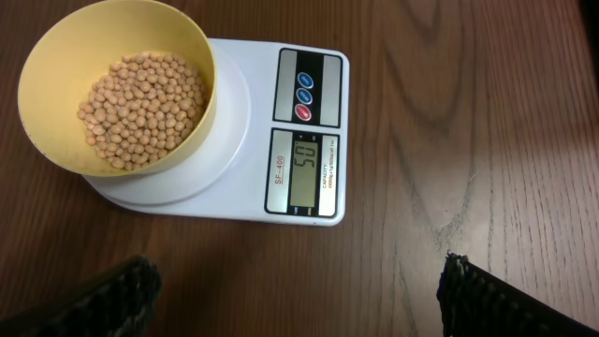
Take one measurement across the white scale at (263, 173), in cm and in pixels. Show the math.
Real size ≈ 15.2 cm
Opposite edges: (212, 218), (226, 39)
Apparent size = √((226 - 212)² + (218 - 39)²) = 180 px
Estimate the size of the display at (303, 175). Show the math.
Real size ≈ 5.2 cm
Opposite edges: (302, 206), (306, 142)
Apparent size = √((306 - 302)² + (206 - 142)²) = 64 px
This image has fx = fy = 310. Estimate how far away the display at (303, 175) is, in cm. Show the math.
Depth = focal length × real size / apparent size = 310 × 5.2 / 64 = 25.2 cm
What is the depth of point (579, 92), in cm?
27.7
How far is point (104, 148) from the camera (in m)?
0.21
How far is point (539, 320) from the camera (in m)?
0.06
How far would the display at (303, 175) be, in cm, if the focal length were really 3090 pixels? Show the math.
Depth = focal length × real size / apparent size = 3090 × 5.2 / 64 = 251.1 cm
